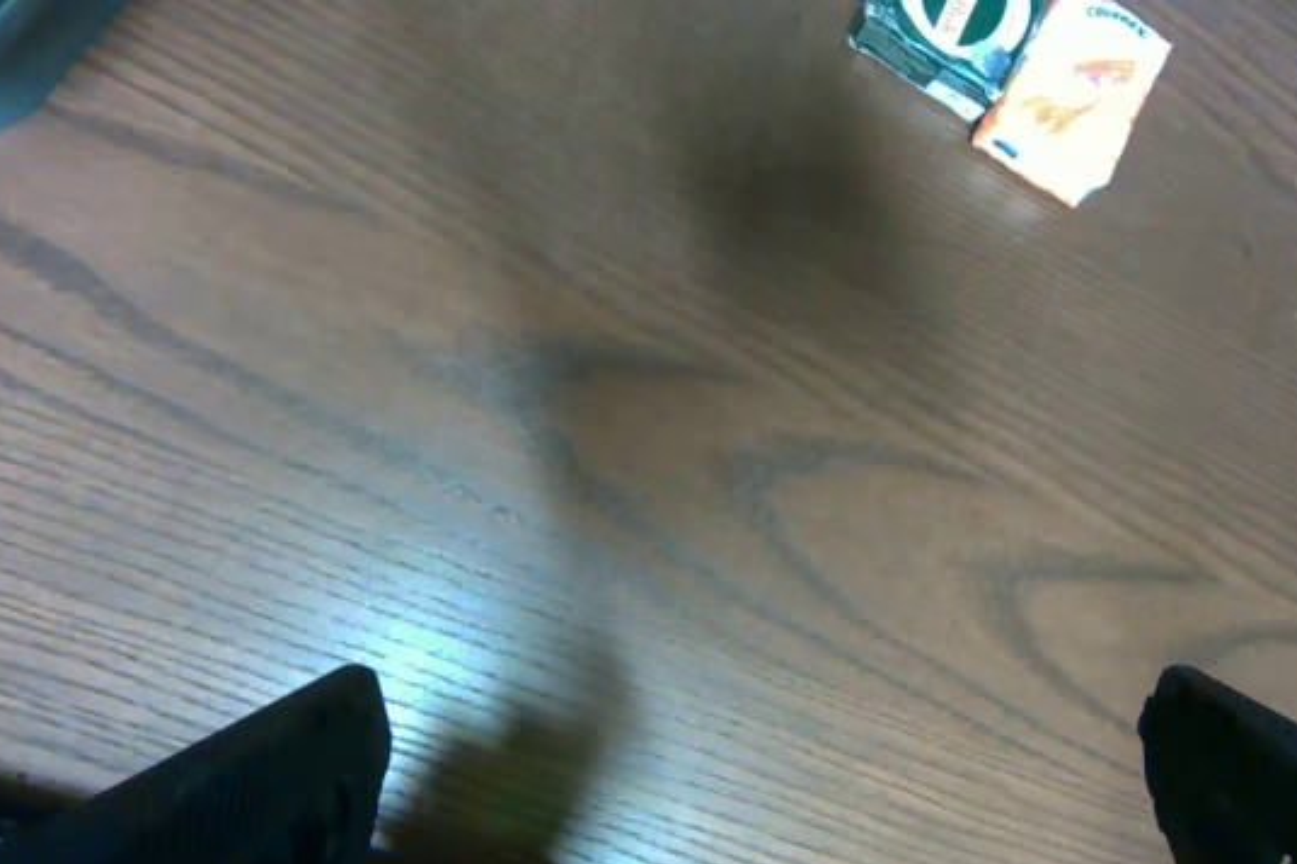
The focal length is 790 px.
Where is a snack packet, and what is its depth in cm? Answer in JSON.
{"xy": [1056, 129], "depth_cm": 29.7}
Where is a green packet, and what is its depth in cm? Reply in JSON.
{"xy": [949, 44], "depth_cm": 29.2}
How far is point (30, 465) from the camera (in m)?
0.23
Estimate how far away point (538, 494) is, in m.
0.27
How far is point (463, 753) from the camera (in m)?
0.26
